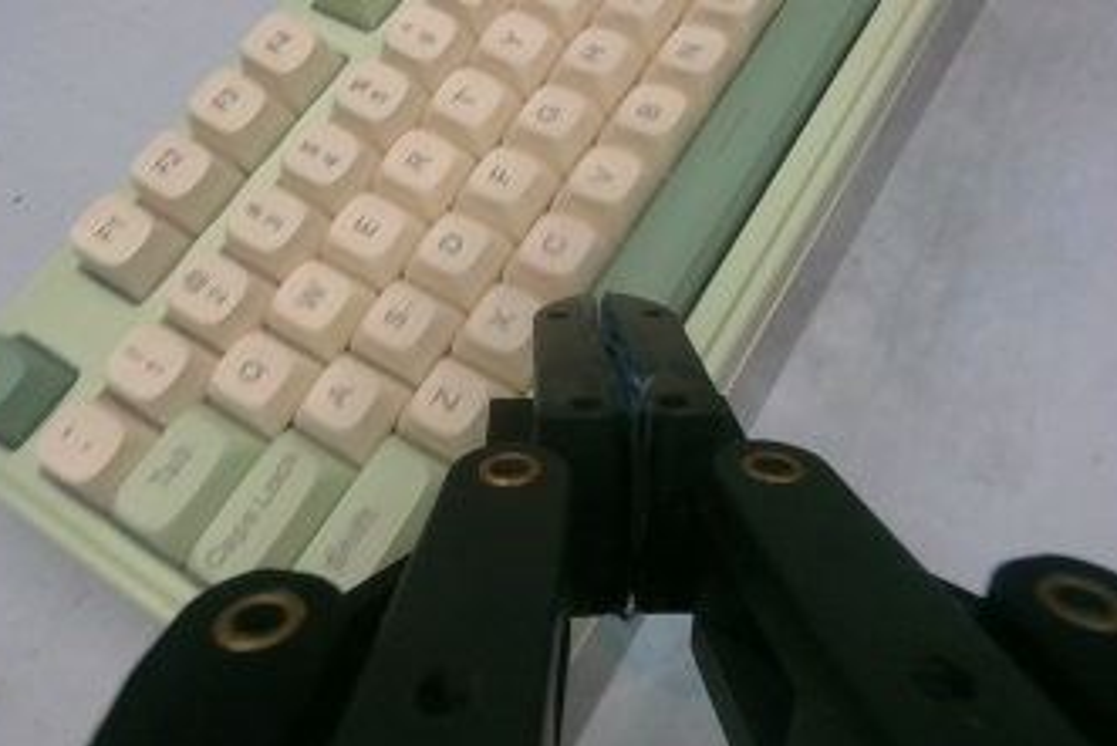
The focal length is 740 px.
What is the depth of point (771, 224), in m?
0.15
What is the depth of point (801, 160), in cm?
15.5
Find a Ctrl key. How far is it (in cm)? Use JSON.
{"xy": [1, 379], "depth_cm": 14.3}
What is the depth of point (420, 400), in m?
0.14
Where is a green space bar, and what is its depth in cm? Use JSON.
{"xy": [666, 261], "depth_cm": 14.3}
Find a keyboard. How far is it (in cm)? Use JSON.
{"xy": [443, 163], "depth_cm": 15.6}
